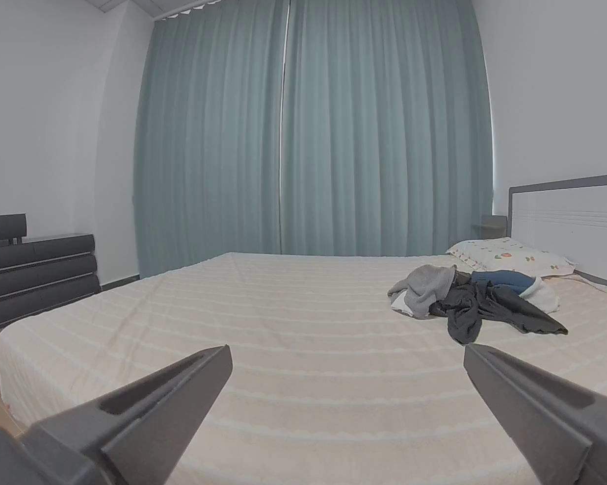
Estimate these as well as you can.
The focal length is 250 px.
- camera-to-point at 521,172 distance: 121 centimeters
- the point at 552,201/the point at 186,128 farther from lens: the point at 186,128
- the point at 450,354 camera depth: 46 centimeters
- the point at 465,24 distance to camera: 143 centimeters
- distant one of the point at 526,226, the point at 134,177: the point at 134,177
